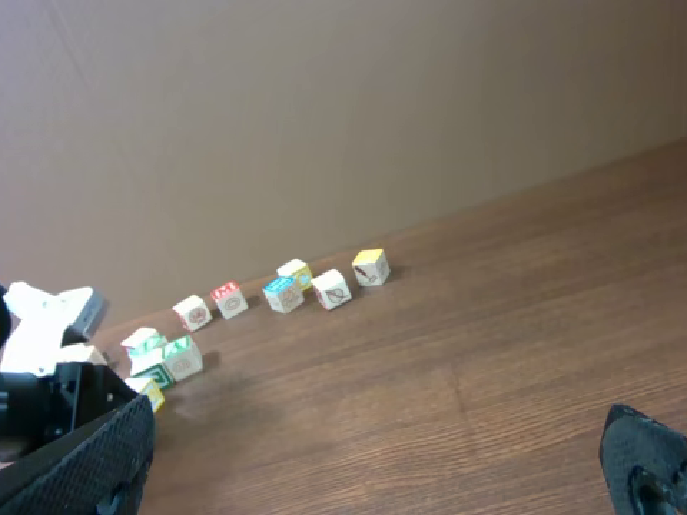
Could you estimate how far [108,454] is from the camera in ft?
0.271

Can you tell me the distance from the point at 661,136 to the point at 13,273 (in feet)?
2.899

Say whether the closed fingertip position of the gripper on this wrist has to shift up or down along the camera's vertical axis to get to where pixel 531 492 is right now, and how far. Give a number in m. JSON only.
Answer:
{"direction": "down", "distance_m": 0.100}

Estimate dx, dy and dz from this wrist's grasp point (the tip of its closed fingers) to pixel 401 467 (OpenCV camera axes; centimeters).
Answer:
(3.2, 10.4, 20.9)

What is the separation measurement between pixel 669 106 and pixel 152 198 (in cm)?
67.7

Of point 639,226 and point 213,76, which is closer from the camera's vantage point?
point 639,226

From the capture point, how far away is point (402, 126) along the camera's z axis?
575mm

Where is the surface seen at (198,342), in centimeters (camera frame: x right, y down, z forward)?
(-16.6, 9.8, 54.9)

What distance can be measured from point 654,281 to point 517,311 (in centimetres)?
11.6

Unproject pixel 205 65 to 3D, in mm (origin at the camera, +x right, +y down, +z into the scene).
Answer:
(-156, -220, 540)

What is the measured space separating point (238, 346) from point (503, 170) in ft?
1.308

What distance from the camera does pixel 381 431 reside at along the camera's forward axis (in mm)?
336

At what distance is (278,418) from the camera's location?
1.273 feet

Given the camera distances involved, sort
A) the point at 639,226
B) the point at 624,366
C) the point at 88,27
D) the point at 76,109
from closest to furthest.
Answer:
the point at 624,366 < the point at 639,226 < the point at 88,27 < the point at 76,109

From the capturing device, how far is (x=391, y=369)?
15.39 inches

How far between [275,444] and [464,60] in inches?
18.26

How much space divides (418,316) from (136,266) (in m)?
0.406

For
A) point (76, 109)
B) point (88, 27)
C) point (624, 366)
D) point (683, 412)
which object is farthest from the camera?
point (76, 109)

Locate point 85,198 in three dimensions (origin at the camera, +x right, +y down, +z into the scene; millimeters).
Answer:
(-322, -74, 603)

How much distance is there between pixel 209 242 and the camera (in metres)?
0.634

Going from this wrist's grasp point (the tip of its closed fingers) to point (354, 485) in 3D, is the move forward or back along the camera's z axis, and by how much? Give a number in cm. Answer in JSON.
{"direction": "forward", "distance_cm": 21.0}

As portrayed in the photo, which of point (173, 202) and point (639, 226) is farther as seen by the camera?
point (173, 202)

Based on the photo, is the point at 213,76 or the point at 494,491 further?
the point at 213,76

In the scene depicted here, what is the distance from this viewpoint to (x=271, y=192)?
1.992 ft

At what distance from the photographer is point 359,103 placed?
56.2 cm

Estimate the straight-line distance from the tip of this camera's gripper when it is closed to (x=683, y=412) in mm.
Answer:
268

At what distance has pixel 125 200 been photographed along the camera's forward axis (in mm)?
606
